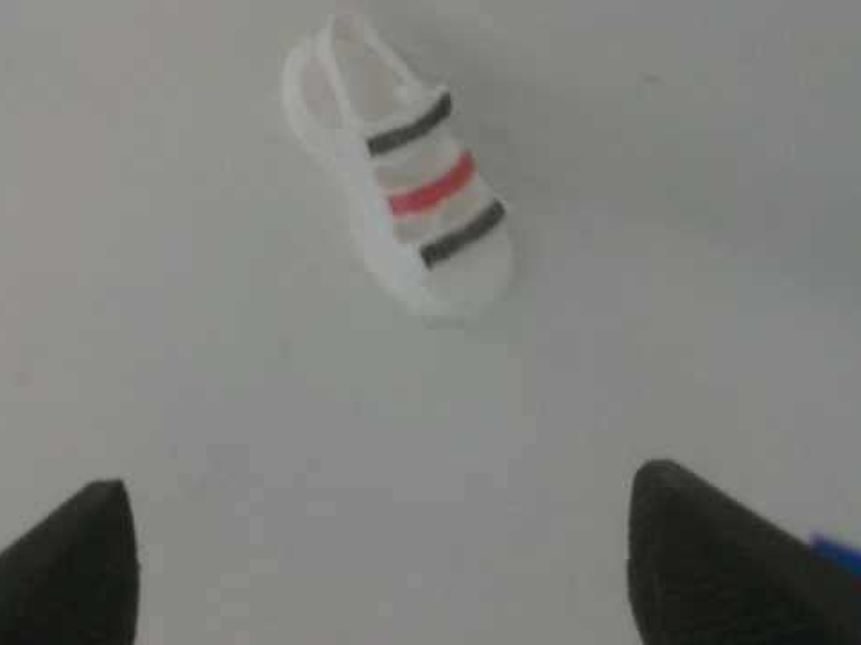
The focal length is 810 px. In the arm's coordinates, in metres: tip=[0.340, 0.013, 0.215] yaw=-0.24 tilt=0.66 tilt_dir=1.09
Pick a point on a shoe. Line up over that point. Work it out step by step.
Shoe: at (404, 172)
Spot straight below the gripper: (293, 537)
Offset right in the picture ≈ 0.042 m
Offset up in the picture ≈ 0.132 m
Picture right, in the arm's axes = (cos(yaw), sin(yaw)) = (cos(-0.24), sin(-0.24)) = (0.971, -0.238)
Picture up, in the arm's axes = (-sin(yaw), cos(yaw)) = (0.238, 0.971)
Move = offset right × picture right + offset up × picture up = 0.042 × (0.971, -0.238) + 0.132 × (0.238, 0.971) = (0.072, 0.118) m
New position = tip + move = (0.340, 0.013) + (0.072, 0.118) = (0.412, 0.131) m
Distance to move = √(0.072² + 0.118²) = 0.138 m
Lined up already (within 0.02 m)? 0.138 ≥ 0.02, so no
